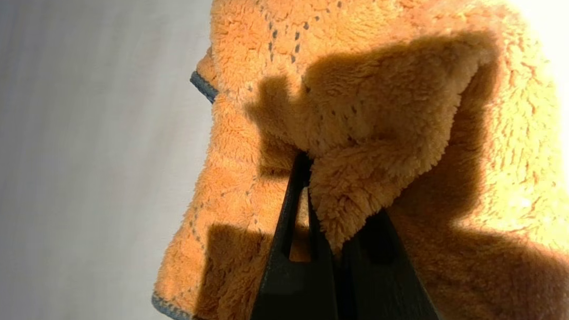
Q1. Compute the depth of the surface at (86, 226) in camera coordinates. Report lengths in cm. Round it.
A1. 17 centimetres

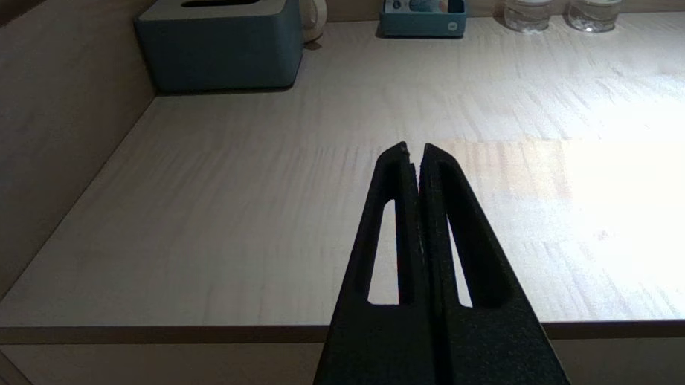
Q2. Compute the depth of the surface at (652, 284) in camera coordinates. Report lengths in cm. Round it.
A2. 31 centimetres

